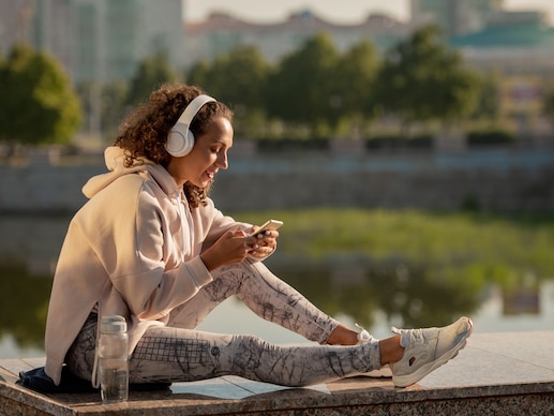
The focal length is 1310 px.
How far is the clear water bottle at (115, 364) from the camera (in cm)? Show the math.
Edge pixels: (112, 315), (114, 402)
True size ≈ 21.0 cm
Apparent size = √((114 − 112)² + (402 − 315)²) = 87 px
Depth = focal length × true size / apparent size = 1310 × 21.0 / 87 = 316.2 cm
